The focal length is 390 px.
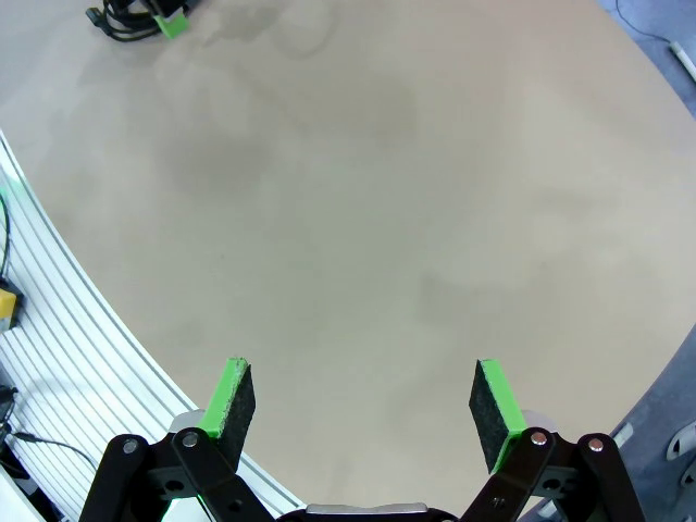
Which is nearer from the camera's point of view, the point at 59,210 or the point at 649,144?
the point at 649,144

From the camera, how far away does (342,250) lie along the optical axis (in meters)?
0.33

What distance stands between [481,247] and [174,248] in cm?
27.1

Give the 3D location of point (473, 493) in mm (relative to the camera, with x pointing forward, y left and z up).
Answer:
(333, -123, -218)

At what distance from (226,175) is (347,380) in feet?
0.68

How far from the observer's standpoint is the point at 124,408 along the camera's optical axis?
507mm

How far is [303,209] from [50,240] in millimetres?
466

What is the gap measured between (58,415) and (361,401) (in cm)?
56.0

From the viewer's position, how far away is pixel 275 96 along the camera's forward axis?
1.074 feet

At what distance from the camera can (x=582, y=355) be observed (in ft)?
1.06

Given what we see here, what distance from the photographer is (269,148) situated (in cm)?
33.0

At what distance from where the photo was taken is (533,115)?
0.32m

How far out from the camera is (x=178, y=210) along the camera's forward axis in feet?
1.11

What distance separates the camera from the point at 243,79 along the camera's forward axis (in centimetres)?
32.8

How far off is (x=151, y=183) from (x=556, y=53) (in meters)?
0.41

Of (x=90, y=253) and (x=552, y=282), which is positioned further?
(x=90, y=253)

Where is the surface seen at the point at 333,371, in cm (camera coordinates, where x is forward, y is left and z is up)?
(33.5, 1.3, -8.8)

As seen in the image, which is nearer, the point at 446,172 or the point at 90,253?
the point at 446,172

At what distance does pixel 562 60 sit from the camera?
30.9 centimetres

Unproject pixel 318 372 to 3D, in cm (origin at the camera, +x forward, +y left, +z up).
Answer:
(33.6, 2.6, -8.9)

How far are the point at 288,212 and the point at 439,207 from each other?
127mm
